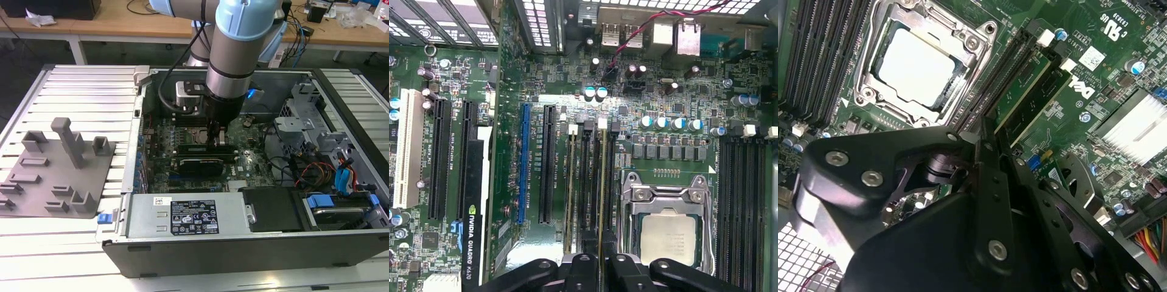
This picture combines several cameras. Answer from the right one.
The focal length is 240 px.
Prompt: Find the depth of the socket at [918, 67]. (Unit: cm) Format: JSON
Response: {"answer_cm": 16.1}

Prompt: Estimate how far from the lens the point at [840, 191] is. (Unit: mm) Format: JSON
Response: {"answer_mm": 66}

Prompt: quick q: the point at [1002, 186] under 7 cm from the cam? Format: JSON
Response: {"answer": false}

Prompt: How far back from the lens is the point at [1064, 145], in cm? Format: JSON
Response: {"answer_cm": 19.2}

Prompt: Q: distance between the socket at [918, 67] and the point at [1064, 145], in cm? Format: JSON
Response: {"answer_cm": 12.6}

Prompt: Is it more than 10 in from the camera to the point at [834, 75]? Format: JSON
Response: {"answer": false}

